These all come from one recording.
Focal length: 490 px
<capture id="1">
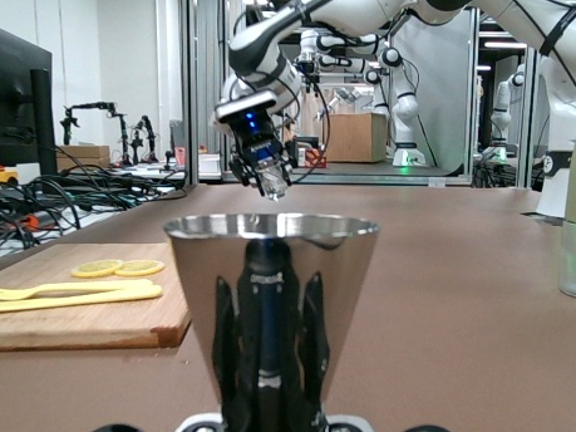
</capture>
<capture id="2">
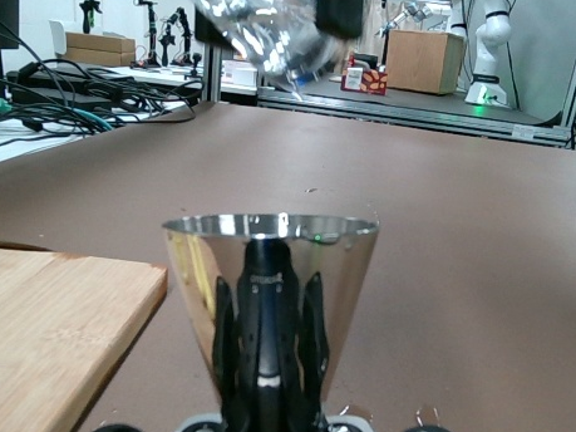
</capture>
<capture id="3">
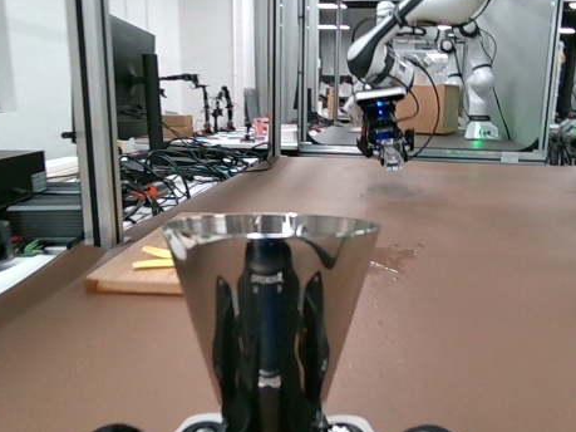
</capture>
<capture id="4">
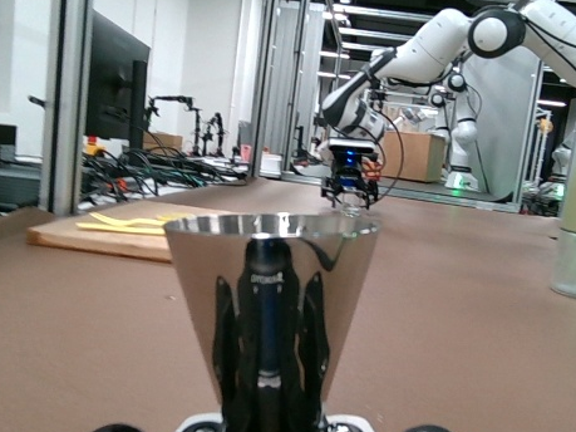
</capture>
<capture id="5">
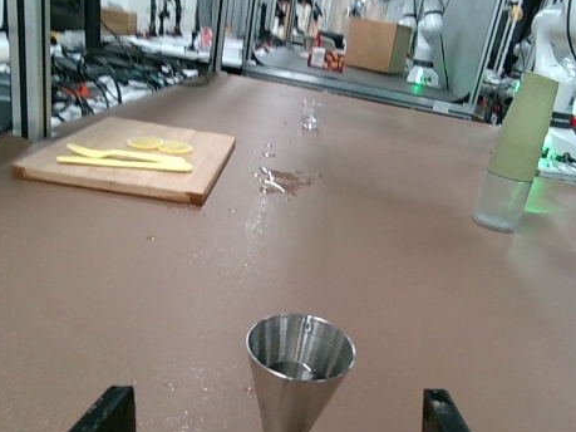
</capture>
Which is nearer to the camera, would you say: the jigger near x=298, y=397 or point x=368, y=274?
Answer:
Pretty sure it's the jigger near x=298, y=397.
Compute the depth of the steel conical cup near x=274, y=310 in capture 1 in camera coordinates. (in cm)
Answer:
The steel conical cup near x=274, y=310 in capture 1 sits about 9.9 cm away.
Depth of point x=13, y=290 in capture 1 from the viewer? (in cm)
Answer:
That's 49.6 cm.
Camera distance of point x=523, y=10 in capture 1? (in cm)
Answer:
79.3 cm, roughly.
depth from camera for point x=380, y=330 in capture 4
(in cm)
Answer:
It's 42.0 cm away.
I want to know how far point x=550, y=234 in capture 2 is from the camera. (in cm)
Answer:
About 54.0 cm.
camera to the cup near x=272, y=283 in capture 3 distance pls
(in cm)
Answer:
About 10.1 cm.
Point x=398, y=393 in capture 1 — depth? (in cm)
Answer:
33.0 cm.
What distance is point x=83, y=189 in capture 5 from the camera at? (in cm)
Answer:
Roughly 62.6 cm from the viewpoint.
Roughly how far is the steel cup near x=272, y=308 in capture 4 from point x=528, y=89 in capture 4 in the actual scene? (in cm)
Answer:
270.9 cm or so.
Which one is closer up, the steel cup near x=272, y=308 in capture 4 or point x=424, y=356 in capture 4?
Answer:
The steel cup near x=272, y=308 in capture 4, by the look of it.
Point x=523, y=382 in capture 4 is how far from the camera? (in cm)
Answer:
It's 34.4 cm away.
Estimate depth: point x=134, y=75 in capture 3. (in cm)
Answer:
It's roughly 136.9 cm from the lens.
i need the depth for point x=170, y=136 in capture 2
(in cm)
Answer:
It's about 84.0 cm away.
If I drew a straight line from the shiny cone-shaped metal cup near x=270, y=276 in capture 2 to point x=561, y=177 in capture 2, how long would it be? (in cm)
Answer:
91.8 cm
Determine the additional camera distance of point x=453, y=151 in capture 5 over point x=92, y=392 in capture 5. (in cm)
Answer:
Close to 92.1 cm.
